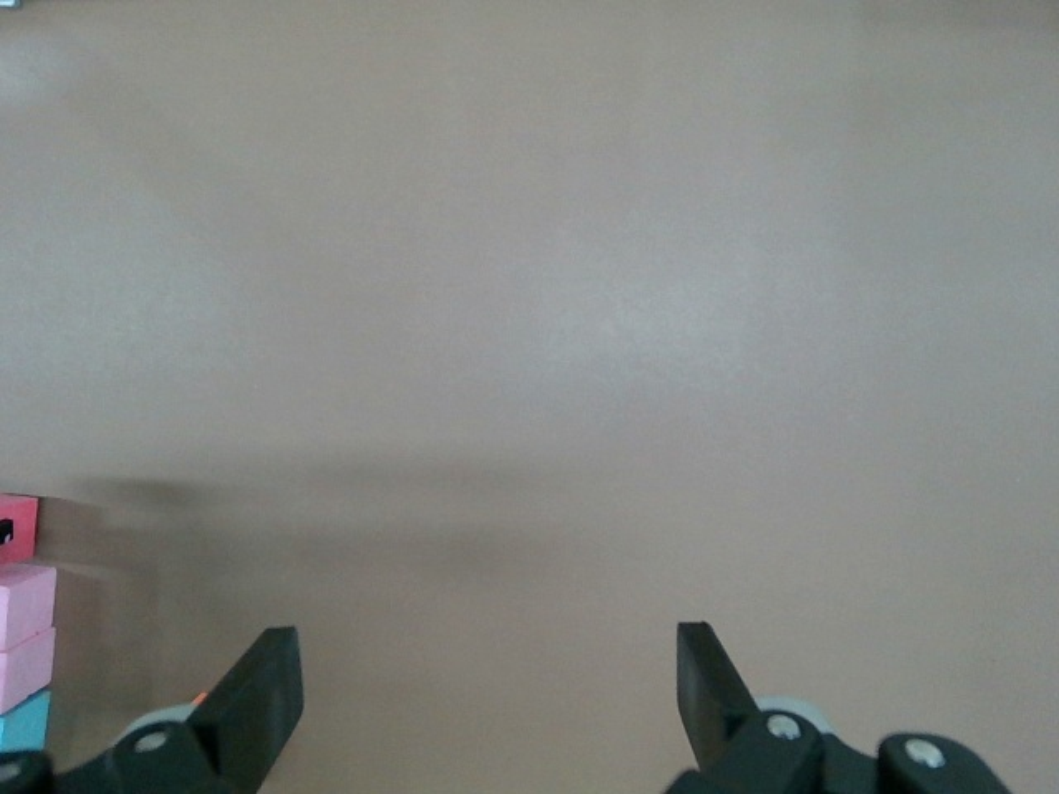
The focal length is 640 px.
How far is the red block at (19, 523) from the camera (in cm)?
65.9
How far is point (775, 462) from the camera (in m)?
0.643
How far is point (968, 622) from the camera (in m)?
0.643
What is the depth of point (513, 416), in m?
0.649
